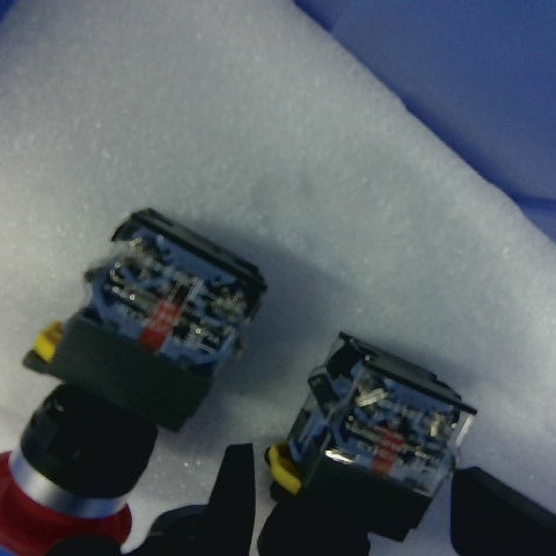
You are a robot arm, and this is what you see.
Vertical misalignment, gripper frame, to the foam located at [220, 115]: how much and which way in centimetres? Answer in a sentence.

In the gripper's frame, the foam located at [220, 115] sits relative to its pointing line, up or down, at 10.2 centimeters up.

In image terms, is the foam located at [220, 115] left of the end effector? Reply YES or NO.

YES.

